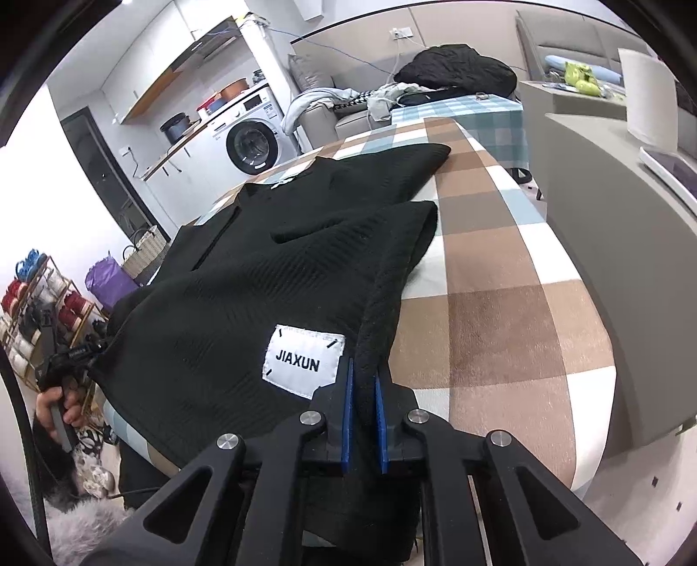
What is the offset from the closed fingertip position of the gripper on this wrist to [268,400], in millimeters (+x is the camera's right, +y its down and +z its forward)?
(-56, 22, 18)

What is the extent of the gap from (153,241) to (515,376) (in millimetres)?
1796

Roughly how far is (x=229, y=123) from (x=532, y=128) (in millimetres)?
2002

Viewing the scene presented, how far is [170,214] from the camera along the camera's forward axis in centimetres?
237.6

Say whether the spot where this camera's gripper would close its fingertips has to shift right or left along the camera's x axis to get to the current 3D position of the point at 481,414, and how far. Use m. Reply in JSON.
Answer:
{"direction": "right", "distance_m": 0.051}

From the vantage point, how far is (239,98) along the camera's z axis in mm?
1439

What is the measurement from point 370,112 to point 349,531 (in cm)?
172.6

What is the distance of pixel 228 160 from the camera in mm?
1875

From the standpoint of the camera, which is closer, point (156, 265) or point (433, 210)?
point (433, 210)

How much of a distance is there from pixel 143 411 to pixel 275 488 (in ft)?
0.689

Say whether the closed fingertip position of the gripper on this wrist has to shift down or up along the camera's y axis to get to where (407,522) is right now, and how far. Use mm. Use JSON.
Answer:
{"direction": "down", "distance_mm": 56}

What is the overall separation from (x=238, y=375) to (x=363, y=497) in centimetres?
11.4

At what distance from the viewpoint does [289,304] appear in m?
0.184

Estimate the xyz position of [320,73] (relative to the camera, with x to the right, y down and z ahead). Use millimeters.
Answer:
(-293, -1685, 1435)

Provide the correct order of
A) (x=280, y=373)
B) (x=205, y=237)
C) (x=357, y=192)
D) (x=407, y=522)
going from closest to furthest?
(x=407, y=522), (x=280, y=373), (x=357, y=192), (x=205, y=237)

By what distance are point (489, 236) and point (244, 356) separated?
0.625 ft

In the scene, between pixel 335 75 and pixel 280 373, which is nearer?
pixel 280 373

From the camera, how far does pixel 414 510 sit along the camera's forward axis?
86mm

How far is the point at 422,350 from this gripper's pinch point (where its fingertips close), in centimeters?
3.3

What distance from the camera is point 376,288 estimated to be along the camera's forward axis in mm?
151

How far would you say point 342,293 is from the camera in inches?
6.70

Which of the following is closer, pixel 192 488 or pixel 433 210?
pixel 192 488

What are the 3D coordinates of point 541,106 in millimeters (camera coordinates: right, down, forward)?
(478, -514, 442)

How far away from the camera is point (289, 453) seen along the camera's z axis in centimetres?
6.4

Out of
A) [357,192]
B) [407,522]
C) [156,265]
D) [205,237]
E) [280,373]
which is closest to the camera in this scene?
[407,522]

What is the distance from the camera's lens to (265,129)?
156.5 cm

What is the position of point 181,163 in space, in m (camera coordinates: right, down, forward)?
(-1.703, -1.321, 1.905)
